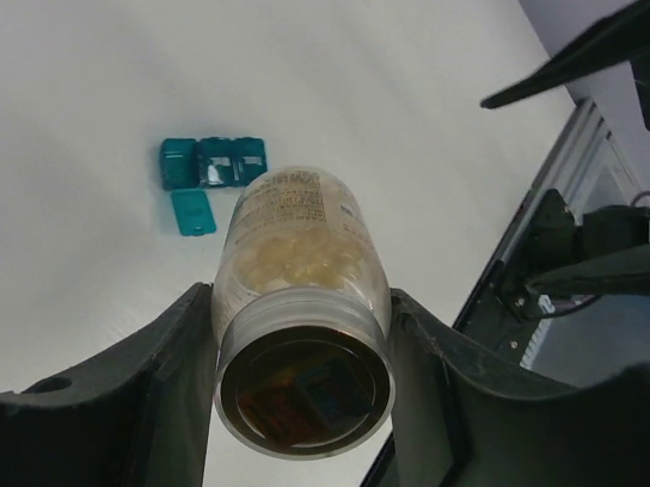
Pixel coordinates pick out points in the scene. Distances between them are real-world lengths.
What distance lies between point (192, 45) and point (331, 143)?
0.155 metres

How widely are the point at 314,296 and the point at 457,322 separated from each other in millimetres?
468

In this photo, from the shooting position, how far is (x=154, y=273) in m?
0.356

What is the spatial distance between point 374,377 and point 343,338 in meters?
0.014

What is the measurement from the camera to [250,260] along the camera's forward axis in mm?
123

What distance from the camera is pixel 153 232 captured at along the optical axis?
0.358 meters

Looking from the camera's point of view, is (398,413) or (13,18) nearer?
(398,413)

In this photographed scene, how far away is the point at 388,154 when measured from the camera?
0.503 metres

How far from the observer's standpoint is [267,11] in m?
0.430

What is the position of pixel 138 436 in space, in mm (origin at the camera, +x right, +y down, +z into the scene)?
(-29, 30, 73)

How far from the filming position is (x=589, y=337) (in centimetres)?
69.6

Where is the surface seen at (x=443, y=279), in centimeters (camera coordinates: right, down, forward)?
(13.4, 4.1, 53.6)

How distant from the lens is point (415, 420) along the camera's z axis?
4.05 inches

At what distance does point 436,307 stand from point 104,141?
37.2 centimetres

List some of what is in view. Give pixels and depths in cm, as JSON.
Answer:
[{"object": "pills", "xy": [295, 260], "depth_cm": 11.9}, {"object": "vial", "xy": [301, 303], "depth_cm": 10.9}]

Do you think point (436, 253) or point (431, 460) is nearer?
point (431, 460)

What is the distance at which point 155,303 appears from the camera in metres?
0.355

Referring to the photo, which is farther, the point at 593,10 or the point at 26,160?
the point at 593,10
